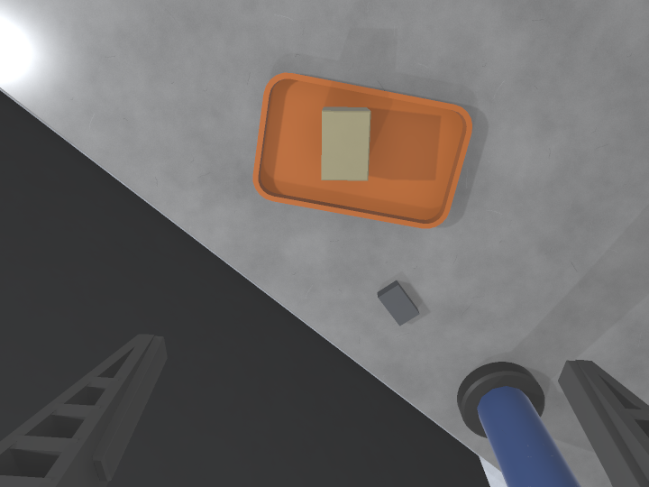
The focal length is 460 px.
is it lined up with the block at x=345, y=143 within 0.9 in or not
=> no
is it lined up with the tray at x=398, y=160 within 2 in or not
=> no
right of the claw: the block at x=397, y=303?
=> yes
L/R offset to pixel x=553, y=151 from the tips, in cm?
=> Seen from the wrist camera, pixel x=553, y=151 is offset from the fingertips by 19.0 cm to the right.
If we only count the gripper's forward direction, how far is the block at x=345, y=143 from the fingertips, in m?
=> The axial distance from the jaws to the block at x=345, y=143 is 0.276 m.
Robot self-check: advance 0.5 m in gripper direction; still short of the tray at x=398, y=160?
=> no
